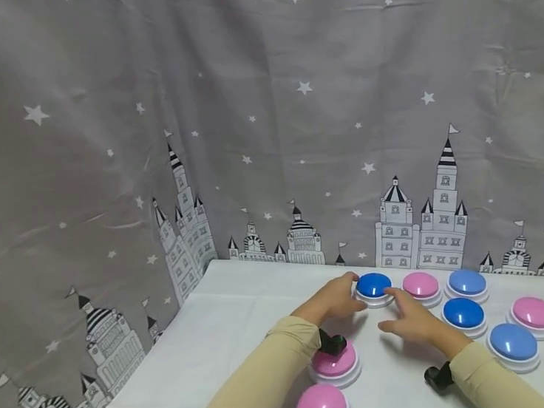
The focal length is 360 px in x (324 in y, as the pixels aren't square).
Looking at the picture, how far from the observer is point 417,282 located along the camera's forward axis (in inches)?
26.23

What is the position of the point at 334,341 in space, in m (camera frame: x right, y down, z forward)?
(0.092, 0.232, 0.529)

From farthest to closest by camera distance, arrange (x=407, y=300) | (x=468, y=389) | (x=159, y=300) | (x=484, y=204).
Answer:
(x=159, y=300) > (x=484, y=204) > (x=407, y=300) > (x=468, y=389)

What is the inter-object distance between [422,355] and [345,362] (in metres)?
0.130

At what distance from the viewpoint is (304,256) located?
32.36 inches

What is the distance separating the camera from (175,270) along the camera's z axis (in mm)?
756

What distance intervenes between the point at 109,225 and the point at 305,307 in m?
0.311

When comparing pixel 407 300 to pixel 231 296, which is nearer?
pixel 407 300

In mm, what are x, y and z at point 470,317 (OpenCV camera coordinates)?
(354, 229, 582)

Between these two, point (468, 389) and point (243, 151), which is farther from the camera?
point (243, 151)

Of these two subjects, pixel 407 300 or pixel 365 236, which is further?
pixel 365 236

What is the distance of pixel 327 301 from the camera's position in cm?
56.0

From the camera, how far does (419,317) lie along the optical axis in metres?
0.519

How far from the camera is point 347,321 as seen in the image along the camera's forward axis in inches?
25.58

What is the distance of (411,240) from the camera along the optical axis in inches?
28.37

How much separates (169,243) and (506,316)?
0.642 metres

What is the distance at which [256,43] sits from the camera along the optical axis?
1.990 ft

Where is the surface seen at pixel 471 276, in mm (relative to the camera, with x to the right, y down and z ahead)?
(392, 161, 642)

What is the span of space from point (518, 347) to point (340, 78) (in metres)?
0.581

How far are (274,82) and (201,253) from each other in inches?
18.49

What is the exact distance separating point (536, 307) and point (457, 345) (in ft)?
0.741

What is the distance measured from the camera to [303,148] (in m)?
0.681

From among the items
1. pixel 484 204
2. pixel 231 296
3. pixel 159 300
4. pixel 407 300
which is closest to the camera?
pixel 407 300
